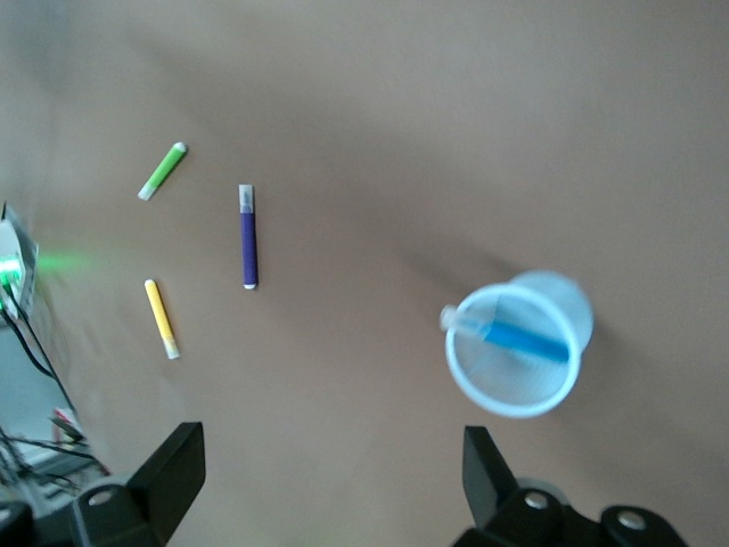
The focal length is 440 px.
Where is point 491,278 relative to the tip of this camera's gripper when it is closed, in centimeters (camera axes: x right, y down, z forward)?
(12.2, -5.7, 23.1)

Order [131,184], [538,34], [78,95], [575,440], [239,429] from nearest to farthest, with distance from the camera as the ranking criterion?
[538,34], [575,440], [239,429], [131,184], [78,95]

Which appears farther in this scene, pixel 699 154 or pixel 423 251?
pixel 423 251

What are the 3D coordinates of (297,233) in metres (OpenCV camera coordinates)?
(-0.082, -0.050, 0.520)

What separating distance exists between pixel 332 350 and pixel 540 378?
239 millimetres

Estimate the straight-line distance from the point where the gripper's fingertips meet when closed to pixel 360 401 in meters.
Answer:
0.347

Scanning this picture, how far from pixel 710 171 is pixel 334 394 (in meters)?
0.411

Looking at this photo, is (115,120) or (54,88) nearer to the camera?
(115,120)

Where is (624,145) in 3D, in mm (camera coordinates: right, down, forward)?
(191, -96, 323)

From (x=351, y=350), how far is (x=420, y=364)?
87 millimetres

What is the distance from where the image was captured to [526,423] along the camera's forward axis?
0.394m

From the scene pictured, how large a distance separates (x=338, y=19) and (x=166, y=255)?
432mm

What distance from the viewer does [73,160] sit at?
81.8 cm

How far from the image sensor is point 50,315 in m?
0.974

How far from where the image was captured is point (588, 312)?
0.347 metres

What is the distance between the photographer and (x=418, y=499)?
472 millimetres

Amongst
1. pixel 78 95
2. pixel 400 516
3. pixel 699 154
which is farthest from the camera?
pixel 78 95

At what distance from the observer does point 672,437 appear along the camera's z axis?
33.0cm

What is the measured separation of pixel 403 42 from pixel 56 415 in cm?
111.3

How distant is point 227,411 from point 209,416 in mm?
50

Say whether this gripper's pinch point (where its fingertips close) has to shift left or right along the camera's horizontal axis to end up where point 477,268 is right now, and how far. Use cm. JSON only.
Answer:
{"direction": "right", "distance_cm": 11.1}

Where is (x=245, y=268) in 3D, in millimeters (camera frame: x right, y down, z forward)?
(-155, -9, 562)

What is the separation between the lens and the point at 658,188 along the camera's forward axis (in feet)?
1.034

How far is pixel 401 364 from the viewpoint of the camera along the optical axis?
1.515 ft

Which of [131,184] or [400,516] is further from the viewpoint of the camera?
[131,184]

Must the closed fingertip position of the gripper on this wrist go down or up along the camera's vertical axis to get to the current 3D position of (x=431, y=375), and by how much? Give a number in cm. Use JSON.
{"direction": "down", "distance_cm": 4.1}

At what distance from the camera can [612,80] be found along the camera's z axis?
0.323 metres
